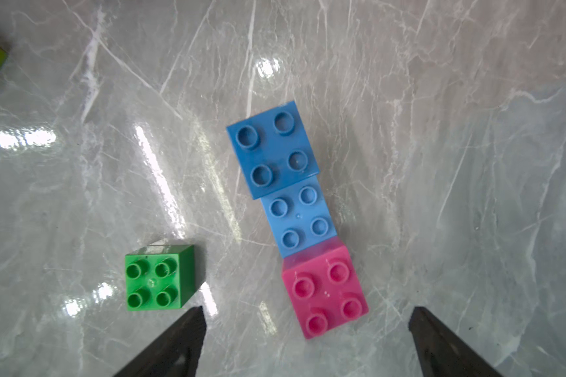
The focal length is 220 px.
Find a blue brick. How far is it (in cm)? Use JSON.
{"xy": [269, 139], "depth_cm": 9.6}
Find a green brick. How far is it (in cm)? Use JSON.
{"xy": [159, 266], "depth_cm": 13.1}
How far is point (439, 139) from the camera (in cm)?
16.1
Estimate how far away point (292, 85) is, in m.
0.153
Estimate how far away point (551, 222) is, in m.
0.169
